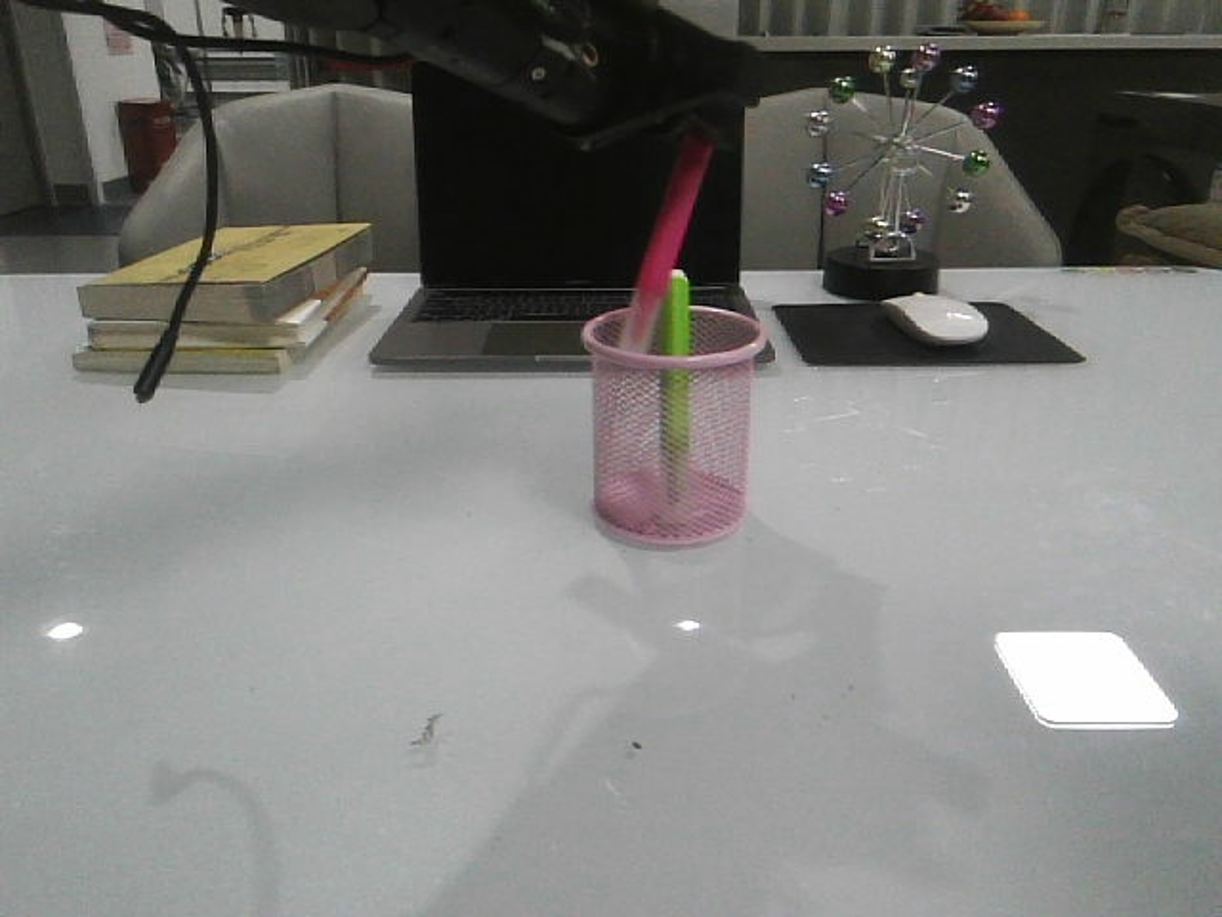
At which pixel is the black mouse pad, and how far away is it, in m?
(905, 329), 0.741 m
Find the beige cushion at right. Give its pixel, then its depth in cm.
(1194, 230), 156.2 cm
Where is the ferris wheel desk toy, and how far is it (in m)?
(865, 169), 1.120 m
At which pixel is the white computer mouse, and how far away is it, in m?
(944, 319), 0.731 m
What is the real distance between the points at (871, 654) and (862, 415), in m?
0.265
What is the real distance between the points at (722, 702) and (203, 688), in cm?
20.3
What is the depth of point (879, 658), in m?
0.386
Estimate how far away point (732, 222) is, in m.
0.869
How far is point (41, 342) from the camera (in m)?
0.781
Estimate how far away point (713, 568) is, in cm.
45.1
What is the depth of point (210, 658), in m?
0.387
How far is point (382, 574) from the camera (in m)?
0.446
